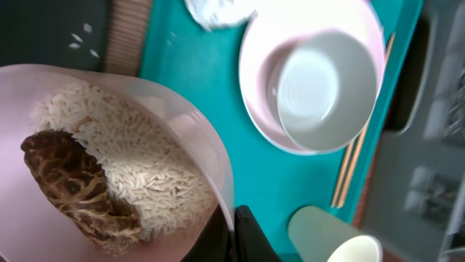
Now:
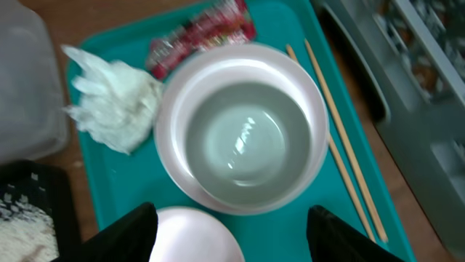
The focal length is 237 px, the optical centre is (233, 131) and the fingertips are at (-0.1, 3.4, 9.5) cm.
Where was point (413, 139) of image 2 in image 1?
[406, 155]
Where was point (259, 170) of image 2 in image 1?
[300, 118]
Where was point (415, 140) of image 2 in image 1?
[407, 157]
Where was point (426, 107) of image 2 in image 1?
[436, 141]
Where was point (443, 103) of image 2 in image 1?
[450, 146]
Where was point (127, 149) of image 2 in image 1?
[210, 27]
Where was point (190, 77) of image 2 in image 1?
out of view
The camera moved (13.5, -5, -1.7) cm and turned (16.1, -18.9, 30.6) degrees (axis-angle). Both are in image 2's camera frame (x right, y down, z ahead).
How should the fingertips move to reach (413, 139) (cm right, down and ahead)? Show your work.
Same point in image 1: (406, 155)
Lens distortion: small
With the camera's turn undone = (406, 155) rotated by (-16.1, 18.9, -30.6) degrees = (574, 86)
Disparity in x = 574 − 413 = 161 px
Pixels from centre = 574 − 233 = 341 px
Depth = (focal length × move right − pixels from centre × move ahead) ÷ disparity = (237 × 13.5 − 341 × (-1.7)) ÷ 161 = (3199.5 − (-579.7)) ÷ 161 = 3779.2 ÷ 161 = 23.5 cm
Right of the camera ≈ 18.1 cm
Down from the camera ≈ 0.8 cm
From the fingertips = (right, down, depth) − fingertips = (18.1, 0.8, 23.5) − (-0.1, 3.4, 9.5) = (18.2, -2.6, 14.0) cm
Between the fingers? no
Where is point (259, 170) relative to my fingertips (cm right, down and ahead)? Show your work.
Same point in image 1: (300, 118)
Lens distortion: small
With the camera's turn undone = (300, 118) rotated by (-16.1, 18.9, -30.6) degrees = (393, 125)
Disparity in x = 393 − 259 = 134 px
Pixels from centre = 393 − 233 = 160 px
Depth = (focal length × move right − pixels from centre × move ahead) ÷ disparity = (237 × 13.5 − 160 × (-1.7)) ÷ 134 = (3199.5 − (-272)) ÷ 134 = 3471.5 ÷ 134 = 25.9 cm
Right of the camera = (x − centre x) × depth ÷ focal length = (259 − 233) × 25.9 ÷ 237 = 2.8 cm
Down from the camera = (y − centre y) × depth ÷ focal length = (170 − 131) × 25.9 ÷ 237 = 4.3 cm
From the fingertips = (right, down, depth) − fingertips = (2.8, 4.3, 25.9) − (-0.1, 3.4, 9.5) = (2.9, 0.9, 16.4) cm
Between the fingers? no
